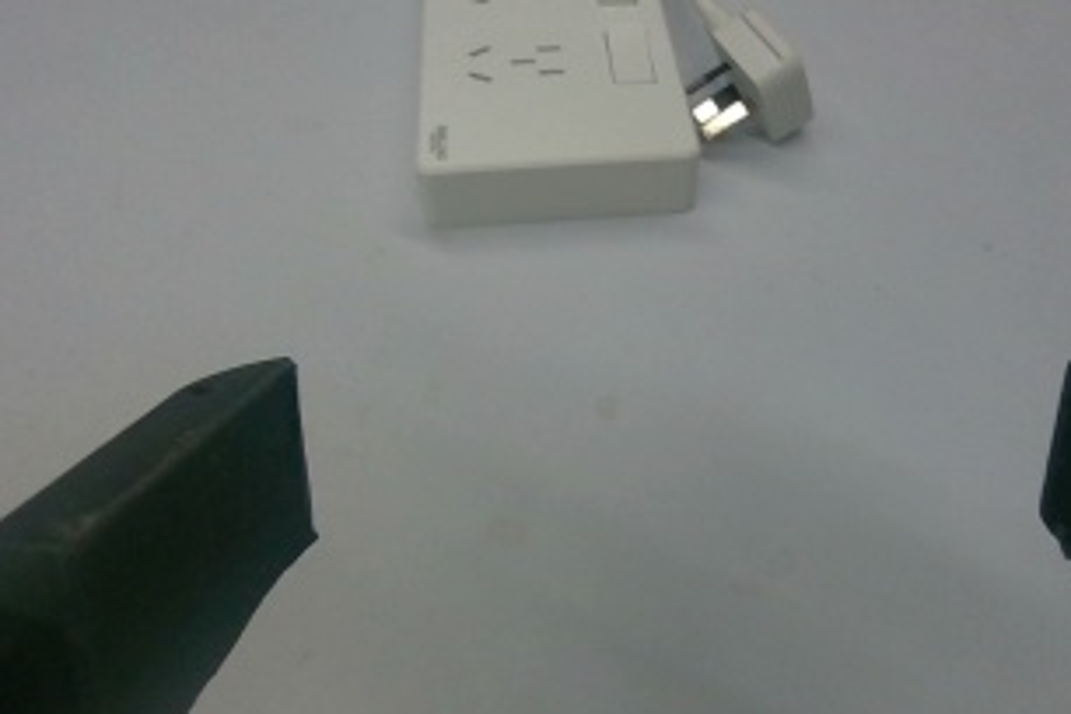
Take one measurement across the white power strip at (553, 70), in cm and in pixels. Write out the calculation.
True size: about 8.3 cm
Edge pixels: (425, 70), (677, 70)
Apparent size = 677 - 425 = 252 px
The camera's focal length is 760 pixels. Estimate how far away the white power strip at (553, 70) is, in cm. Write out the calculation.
Distance = focal length * true size / apparent size = 760 * 8.3 / 252 = 25.0 cm
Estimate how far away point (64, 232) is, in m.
0.24
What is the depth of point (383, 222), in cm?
24.4
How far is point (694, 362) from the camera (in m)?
0.21
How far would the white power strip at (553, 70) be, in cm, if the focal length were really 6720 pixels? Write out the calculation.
Distance = focal length * true size / apparent size = 6720 * 8.3 / 252 = 221.3 cm
